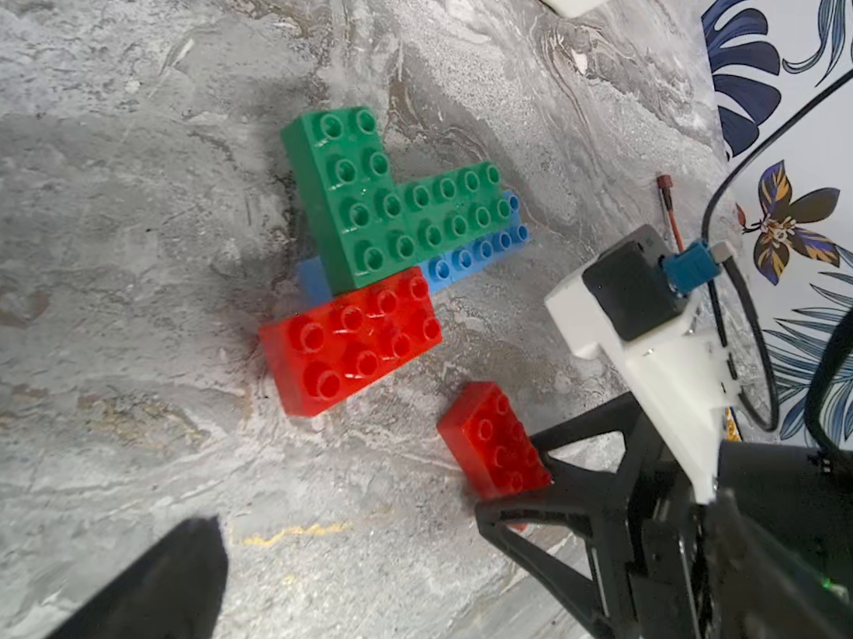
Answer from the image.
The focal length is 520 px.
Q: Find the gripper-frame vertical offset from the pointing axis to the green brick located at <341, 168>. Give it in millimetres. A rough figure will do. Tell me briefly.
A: 27 millimetres up in the wrist view.
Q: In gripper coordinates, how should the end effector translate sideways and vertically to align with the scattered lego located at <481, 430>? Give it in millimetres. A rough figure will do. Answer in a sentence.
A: You'd move 7 millimetres right and 94 millimetres down.
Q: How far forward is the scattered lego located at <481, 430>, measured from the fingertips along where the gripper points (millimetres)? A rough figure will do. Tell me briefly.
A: Around 125 millimetres to go.
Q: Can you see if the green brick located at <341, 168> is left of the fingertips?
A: Yep.
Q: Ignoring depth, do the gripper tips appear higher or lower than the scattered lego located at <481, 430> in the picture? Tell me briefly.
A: In the picture, the gripper tips appear lower than the scattered lego located at <481, 430>.
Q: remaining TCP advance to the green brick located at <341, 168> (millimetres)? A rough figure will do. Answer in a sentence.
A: That'd be 126 millimetres.
